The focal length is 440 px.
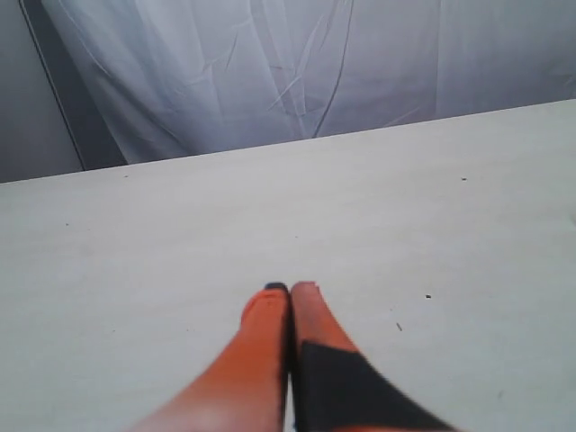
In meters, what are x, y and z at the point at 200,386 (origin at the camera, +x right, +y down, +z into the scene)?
(-0.014, 0.030, 0.070)

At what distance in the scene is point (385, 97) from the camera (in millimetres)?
800

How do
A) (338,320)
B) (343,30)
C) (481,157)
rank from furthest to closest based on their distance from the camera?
(343,30), (481,157), (338,320)

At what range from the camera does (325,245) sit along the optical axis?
45.0 centimetres

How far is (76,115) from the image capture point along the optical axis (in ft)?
2.68

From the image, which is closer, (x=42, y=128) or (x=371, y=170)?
(x=371, y=170)

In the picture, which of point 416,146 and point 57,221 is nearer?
point 57,221

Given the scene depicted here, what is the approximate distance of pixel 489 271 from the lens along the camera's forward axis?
0.40 m

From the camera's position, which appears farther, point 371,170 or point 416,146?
point 416,146

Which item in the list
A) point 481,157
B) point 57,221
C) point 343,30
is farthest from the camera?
point 343,30

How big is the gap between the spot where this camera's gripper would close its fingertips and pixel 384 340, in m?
0.25

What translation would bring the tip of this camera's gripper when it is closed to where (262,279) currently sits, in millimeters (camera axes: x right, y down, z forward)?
(-24, 46, 296)

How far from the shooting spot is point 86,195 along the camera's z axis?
0.59m

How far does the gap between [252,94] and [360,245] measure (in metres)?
0.42

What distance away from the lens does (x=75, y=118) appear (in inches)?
32.26

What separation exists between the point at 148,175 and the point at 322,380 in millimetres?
588

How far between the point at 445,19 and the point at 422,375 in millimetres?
615

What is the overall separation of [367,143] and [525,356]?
0.38 metres

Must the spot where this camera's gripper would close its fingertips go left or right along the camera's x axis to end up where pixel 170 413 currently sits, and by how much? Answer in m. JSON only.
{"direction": "left", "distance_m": 0.018}

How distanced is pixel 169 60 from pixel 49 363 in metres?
0.52

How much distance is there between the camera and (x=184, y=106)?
77.9 cm

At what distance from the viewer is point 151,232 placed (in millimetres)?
500

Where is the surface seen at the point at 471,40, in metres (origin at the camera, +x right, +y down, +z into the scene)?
(0.312, -0.264, 0.757)

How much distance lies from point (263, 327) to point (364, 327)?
11.19 inches

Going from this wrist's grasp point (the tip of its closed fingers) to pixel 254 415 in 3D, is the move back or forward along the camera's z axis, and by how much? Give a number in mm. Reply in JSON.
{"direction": "back", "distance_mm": 58}

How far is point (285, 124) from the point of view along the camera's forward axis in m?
0.81

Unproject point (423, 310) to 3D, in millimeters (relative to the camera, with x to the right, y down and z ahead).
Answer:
(112, 94, 365)
